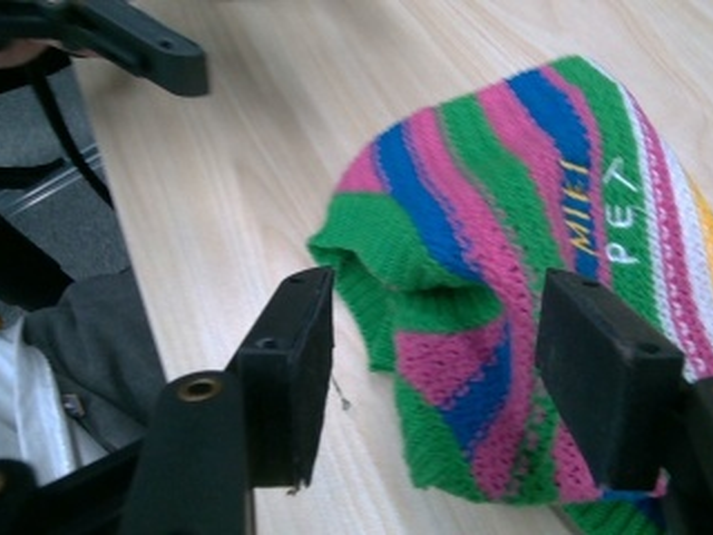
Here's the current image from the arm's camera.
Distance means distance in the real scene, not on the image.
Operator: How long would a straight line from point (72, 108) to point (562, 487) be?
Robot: 159.8 cm.
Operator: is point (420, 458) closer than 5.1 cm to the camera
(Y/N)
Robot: N.
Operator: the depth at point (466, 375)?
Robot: 11.9 cm.
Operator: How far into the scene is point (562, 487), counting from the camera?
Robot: 10.7 cm.
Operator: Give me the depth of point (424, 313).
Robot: 14.1 cm.
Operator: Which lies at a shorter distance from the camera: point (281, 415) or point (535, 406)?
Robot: Point (281, 415).
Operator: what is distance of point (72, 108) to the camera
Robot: 138.2 cm.
